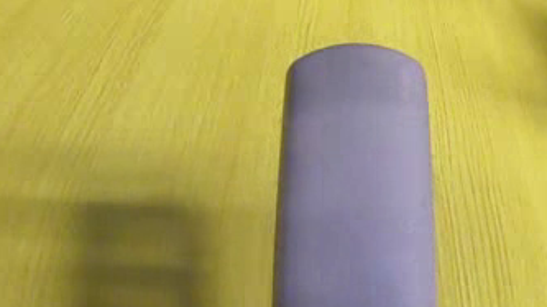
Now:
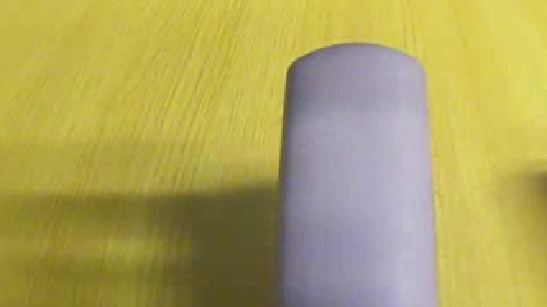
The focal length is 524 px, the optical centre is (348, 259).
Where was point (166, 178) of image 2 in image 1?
[70, 174]
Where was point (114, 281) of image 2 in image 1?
[17, 259]
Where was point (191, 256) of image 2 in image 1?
[82, 243]
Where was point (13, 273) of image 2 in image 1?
out of view
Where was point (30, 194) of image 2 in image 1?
out of view
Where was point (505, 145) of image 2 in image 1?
hidden
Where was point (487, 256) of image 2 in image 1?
hidden
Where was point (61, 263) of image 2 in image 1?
out of view
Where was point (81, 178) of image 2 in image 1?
out of view
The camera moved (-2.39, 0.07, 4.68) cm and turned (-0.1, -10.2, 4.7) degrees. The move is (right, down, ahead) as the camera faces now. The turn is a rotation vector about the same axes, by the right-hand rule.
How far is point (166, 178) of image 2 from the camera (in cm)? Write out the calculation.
Same point in image 1: (70, 174)
Lens distortion: too large to triangulate
Estimated depth ≈ 24.5 cm
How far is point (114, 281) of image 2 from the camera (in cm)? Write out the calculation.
Same point in image 1: (17, 259)
Lens distortion: too large to triangulate
Estimated depth ≈ 21.5 cm
